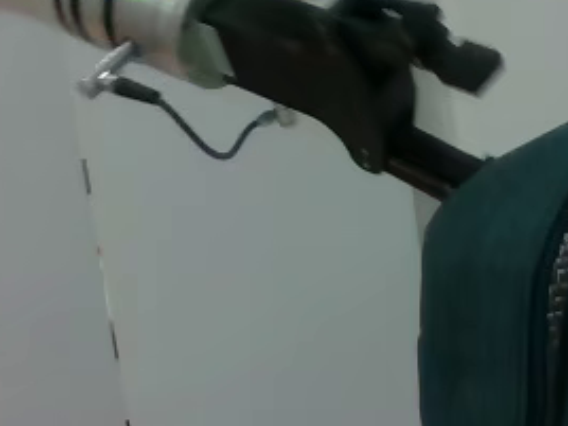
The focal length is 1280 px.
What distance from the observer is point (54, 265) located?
4.140 ft

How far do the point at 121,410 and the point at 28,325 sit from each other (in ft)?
0.403

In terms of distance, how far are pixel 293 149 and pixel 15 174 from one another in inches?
10.46

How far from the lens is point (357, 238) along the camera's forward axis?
49.60 inches

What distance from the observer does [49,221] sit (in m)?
1.255

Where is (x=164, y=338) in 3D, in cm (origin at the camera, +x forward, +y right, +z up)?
(127.7, -11.8, -12.4)

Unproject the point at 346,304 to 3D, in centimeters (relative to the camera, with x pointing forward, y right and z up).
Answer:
(127.4, 6.2, -9.1)

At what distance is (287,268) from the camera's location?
1.269 meters

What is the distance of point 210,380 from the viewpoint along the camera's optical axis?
1284 mm

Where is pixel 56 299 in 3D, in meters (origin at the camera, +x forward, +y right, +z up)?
(1.267, -0.222, -0.085)

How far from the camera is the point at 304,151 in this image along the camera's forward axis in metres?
1.247

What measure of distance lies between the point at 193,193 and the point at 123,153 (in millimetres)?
77

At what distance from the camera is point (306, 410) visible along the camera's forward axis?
1.291 metres

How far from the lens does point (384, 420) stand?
1289mm

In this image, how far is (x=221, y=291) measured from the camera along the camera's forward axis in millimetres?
1271

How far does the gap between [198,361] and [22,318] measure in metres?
0.175
